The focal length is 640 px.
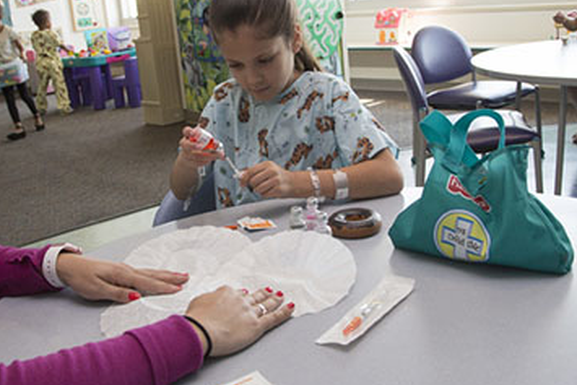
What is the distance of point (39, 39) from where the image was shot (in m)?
6.81

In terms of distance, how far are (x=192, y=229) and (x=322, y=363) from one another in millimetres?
488

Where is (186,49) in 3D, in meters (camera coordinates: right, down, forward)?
(-0.91, -1.27, 5.60)

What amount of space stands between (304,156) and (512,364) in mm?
908

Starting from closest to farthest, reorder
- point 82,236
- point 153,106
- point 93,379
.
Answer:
point 93,379
point 82,236
point 153,106

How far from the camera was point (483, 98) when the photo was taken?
3410mm

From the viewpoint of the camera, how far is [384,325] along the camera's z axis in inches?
34.0

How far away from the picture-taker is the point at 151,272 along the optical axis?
103cm

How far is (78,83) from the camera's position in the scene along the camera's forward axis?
7.54 meters

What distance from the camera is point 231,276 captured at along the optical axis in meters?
1.02

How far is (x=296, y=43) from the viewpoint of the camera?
5.15 feet

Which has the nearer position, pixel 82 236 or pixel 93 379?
pixel 93 379

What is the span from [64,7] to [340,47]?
686 cm

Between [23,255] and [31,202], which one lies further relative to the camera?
[31,202]

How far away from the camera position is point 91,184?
14.1 ft

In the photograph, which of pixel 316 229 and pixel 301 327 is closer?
pixel 301 327

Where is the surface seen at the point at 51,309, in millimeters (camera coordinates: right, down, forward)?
(-362, 177, 993)

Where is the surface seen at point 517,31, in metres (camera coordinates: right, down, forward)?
(1.99, -1.40, 5.50)

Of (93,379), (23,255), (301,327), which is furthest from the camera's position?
(23,255)

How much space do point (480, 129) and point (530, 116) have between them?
2609mm

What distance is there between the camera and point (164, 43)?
600 cm

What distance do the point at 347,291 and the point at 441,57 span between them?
122 inches

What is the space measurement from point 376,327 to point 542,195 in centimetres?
59
